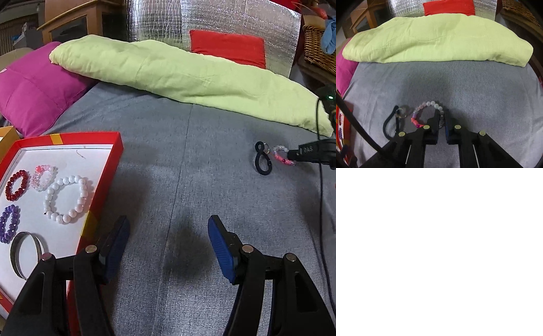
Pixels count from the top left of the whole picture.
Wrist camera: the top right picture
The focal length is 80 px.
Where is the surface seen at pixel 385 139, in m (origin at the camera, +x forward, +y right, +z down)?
(0.100, -0.102, 0.091)

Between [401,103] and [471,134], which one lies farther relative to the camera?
[401,103]

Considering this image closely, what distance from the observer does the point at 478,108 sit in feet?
0.396

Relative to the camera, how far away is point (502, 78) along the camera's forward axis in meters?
0.148

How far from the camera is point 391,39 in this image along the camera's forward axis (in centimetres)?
15.5

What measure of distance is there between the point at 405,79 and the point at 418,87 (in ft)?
0.148

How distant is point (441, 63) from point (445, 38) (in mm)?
68

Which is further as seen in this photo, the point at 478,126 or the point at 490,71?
the point at 490,71

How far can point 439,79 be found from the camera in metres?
0.156

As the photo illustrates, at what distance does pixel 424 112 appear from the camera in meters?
0.124

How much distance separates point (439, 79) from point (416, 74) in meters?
0.057

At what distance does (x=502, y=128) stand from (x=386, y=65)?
0.342 meters

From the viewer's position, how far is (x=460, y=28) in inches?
6.52

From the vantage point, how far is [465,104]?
12.6cm

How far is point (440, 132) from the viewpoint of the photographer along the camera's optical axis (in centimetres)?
10.7

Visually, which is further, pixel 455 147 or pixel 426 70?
pixel 426 70

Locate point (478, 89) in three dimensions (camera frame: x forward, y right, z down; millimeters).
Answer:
(138, 71, -3)
